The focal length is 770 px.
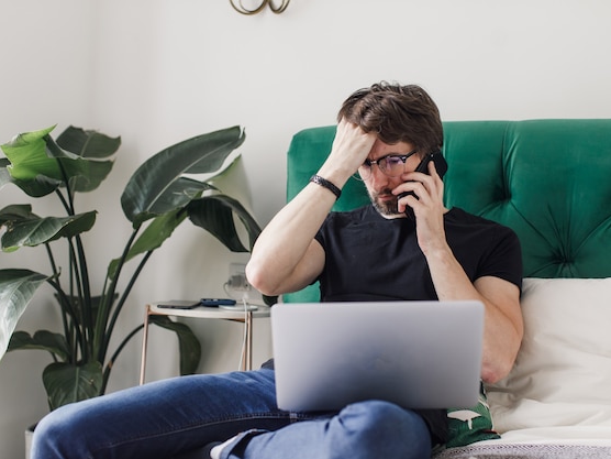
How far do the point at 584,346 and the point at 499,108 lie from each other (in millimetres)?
787

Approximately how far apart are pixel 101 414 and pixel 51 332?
1221 mm

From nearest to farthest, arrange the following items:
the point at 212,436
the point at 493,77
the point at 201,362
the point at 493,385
the point at 212,436 < the point at 493,385 < the point at 493,77 < the point at 201,362

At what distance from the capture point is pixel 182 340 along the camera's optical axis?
242 cm

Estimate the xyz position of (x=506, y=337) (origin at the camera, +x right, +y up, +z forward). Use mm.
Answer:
(376, -202, 1437)

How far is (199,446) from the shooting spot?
130 centimetres

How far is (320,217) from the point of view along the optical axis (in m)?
1.56

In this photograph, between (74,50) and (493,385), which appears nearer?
(493,385)

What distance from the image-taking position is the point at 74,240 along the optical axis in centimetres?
267

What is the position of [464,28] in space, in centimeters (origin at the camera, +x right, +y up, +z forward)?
(44, 55, 211)

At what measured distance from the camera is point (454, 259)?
151cm

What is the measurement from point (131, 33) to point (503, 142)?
4.79ft

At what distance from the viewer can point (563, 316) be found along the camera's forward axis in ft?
5.04

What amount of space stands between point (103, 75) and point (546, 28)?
4.99 feet

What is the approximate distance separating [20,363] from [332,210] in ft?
3.99

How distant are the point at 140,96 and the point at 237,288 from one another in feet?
2.62

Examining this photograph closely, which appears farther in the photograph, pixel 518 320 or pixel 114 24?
pixel 114 24

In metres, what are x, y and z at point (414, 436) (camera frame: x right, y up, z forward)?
(0.15, -0.28, 1.04)

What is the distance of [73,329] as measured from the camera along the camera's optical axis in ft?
7.82

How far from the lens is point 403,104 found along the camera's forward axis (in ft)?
5.29

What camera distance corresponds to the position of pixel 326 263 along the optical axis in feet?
5.56

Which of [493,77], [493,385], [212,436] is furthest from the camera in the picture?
[493,77]
